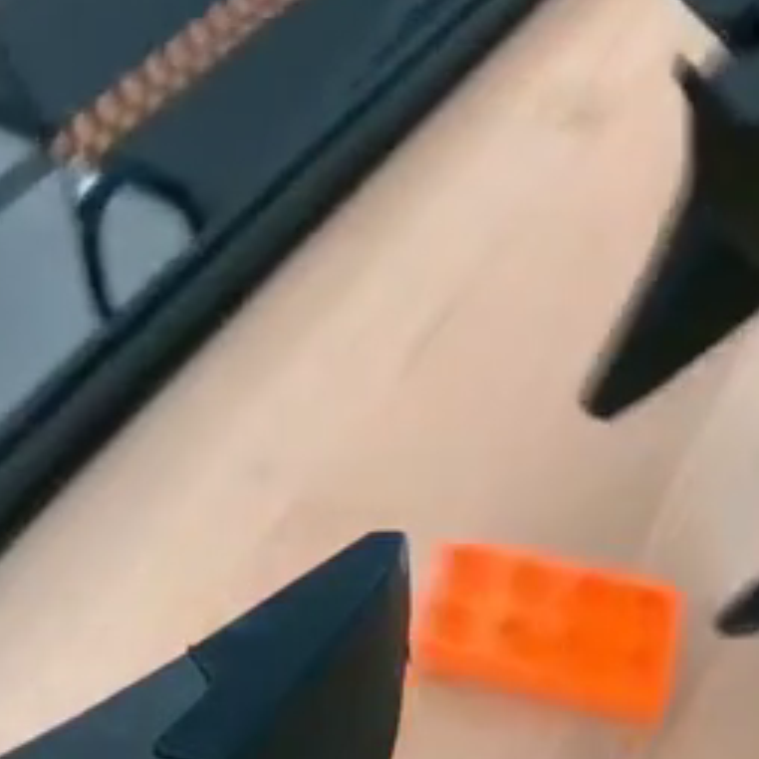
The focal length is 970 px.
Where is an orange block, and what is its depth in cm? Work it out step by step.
Position in the image: (557, 632)
Opposite edges: (535, 695), (565, 564)
Span in the image = √((565 - 535)² + (695 - 564)²) = 134 px
Actual span ≈ 3.4 cm
Distance = focal length × actual span / span in the image = 970 × 3.4 / 134 = 24.6 cm
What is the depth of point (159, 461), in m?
0.294
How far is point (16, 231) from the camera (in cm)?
152.9
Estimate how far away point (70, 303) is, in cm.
144.3
